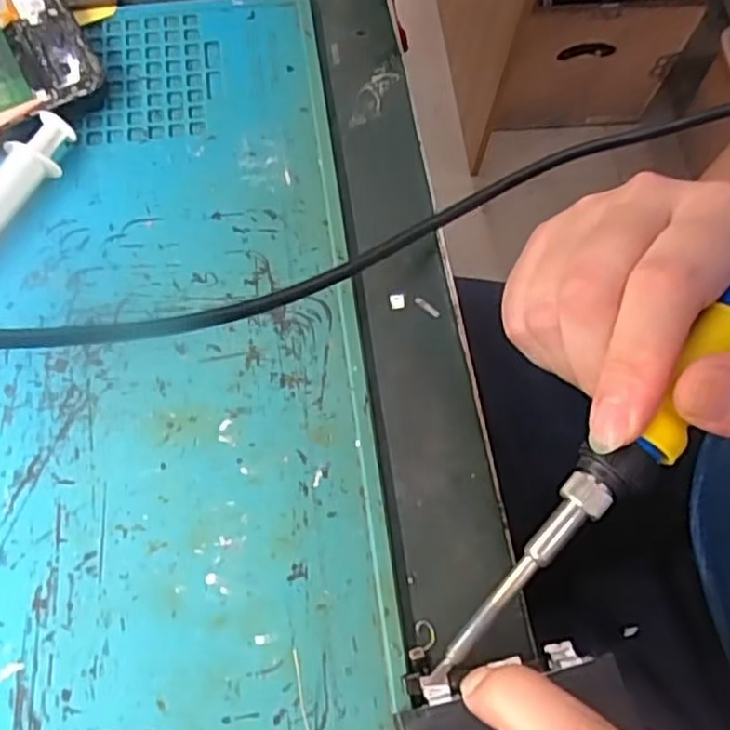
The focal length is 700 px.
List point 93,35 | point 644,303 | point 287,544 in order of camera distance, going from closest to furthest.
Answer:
point 644,303 → point 287,544 → point 93,35

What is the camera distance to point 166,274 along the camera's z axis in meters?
0.245

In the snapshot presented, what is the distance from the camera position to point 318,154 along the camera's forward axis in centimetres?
26.5

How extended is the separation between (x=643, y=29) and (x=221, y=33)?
94.3cm

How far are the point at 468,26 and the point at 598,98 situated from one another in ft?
0.801

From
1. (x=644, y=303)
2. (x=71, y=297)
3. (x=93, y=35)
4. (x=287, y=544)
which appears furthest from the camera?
(x=93, y=35)

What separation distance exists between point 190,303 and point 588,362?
0.133m

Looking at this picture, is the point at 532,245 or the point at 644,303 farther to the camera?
the point at 532,245

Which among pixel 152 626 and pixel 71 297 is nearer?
pixel 152 626

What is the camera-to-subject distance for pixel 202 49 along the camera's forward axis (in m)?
0.281

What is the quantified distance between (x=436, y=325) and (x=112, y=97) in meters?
0.158

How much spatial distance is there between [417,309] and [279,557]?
0.096m

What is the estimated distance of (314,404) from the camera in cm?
23.2

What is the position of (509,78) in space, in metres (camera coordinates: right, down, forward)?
(0.214, -0.433, 1.060)

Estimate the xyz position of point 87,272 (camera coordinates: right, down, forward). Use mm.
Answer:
(-100, -33, 244)

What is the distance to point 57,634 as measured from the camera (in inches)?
7.99

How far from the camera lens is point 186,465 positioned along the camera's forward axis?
223mm

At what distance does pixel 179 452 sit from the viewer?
0.224 metres

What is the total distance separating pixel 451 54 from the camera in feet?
4.056

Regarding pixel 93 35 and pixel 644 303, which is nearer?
pixel 644 303

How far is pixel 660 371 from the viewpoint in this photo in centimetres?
19.1

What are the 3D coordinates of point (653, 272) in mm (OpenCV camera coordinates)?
(77, -25, 193)

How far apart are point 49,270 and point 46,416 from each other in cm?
5.5
